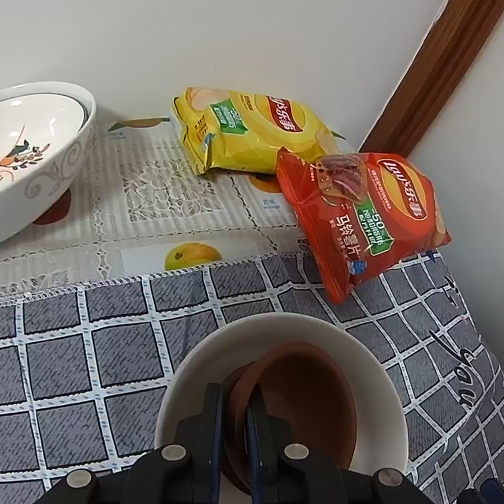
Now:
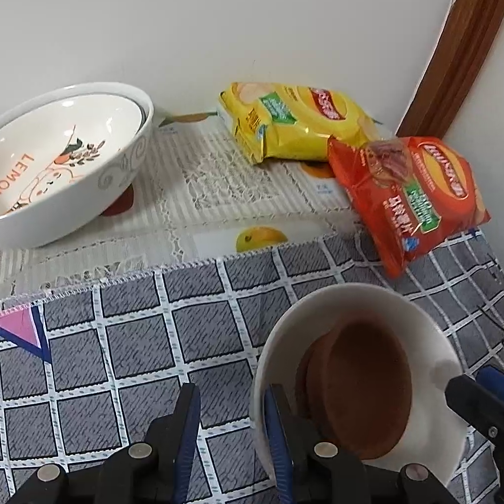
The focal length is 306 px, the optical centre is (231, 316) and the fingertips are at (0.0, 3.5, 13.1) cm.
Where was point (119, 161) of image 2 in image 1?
[48, 169]
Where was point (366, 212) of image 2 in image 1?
[311, 230]
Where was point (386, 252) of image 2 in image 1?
[329, 275]
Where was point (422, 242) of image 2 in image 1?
[371, 265]
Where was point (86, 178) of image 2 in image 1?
[15, 186]
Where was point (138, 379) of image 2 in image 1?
[55, 401]
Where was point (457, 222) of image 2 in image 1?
[412, 244]
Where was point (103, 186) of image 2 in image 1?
[31, 195]
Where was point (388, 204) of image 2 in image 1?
[335, 223]
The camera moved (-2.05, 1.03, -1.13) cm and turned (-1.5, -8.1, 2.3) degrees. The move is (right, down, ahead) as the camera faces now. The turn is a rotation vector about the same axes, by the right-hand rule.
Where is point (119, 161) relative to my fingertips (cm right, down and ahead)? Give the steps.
In image 1: (48, 169)
Lens distortion: too large to triangulate
Estimated depth ≈ 16.4 cm
Right of the camera ≈ -7.0 cm
Down from the camera ≈ -9.6 cm
From the fingertips = (right, down, depth) − fingertips = (-7.0, -9.6, 16.4) − (0.0, 3.5, 13.1) = (-7.0, -13.1, 3.3) cm
Would the fingertips close on that exact spot? no
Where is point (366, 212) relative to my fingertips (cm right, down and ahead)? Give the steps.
In image 1: (311, 230)
Lens distortion: too large to triangulate
Estimated depth ≈ 20.8 cm
Right of the camera ≈ 10.3 cm
Down from the camera ≈ -8.0 cm
From the fingertips = (right, down, depth) − fingertips = (10.3, -8.0, 20.8) − (0.0, 3.5, 13.1) = (10.3, -11.5, 7.7) cm
Would the fingertips close on that exact spot? no
